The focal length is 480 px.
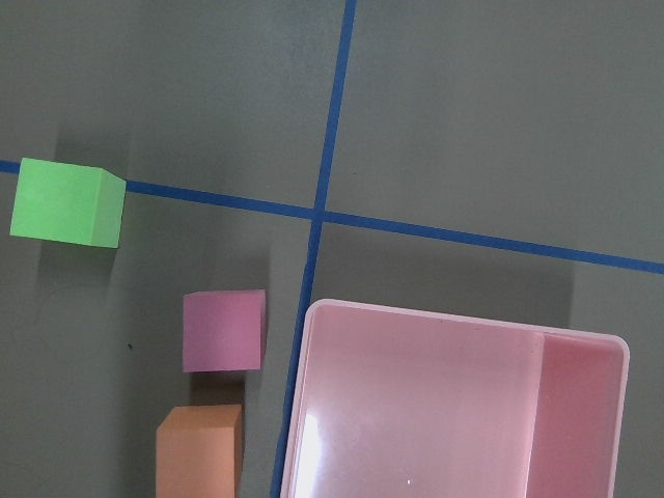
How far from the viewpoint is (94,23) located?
42.9cm

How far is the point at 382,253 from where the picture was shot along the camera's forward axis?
1.469 feet

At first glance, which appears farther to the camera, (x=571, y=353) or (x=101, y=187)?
(x=571, y=353)

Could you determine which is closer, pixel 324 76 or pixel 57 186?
pixel 57 186

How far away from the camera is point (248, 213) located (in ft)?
1.44

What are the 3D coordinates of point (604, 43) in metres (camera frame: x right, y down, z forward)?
(0.269, -0.202, 0.471)

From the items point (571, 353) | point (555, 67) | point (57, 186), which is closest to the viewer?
point (57, 186)

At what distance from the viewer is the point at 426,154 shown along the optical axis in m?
0.45

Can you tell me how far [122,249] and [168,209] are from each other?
0.05 metres

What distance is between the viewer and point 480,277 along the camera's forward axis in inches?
17.92

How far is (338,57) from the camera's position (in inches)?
17.63

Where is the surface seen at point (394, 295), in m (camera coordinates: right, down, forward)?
(0.058, 0.045, 0.447)

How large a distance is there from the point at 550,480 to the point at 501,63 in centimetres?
38.6

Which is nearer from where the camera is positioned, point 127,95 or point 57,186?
point 57,186

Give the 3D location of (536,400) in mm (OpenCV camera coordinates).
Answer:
(195, 147, 456)

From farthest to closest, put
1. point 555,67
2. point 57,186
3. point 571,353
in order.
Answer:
1. point 555,67
2. point 571,353
3. point 57,186

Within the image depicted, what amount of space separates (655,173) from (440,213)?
0.22 meters

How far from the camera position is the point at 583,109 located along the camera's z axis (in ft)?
1.53

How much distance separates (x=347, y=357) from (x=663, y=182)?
357mm

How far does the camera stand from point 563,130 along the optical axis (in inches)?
18.31

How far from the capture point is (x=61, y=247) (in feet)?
1.39

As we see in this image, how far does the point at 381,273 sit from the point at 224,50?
0.25m

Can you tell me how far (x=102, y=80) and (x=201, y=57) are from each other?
91 millimetres
